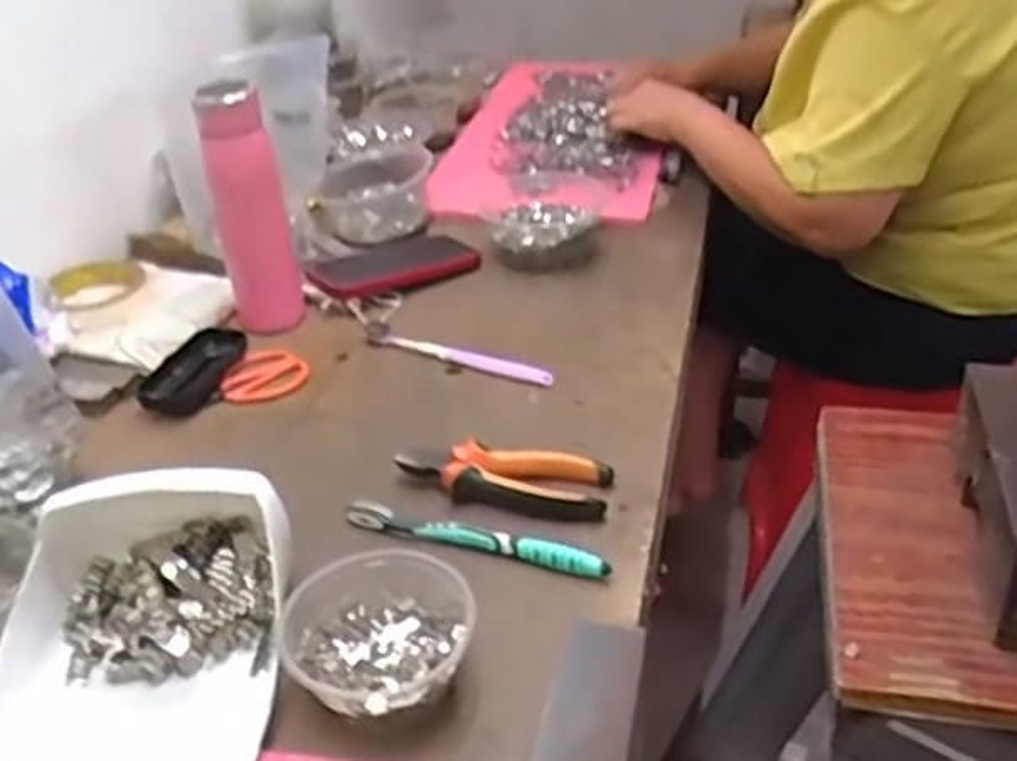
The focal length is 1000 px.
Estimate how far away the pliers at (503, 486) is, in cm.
70.5
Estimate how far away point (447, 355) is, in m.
0.864
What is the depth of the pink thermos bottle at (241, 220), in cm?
88.3
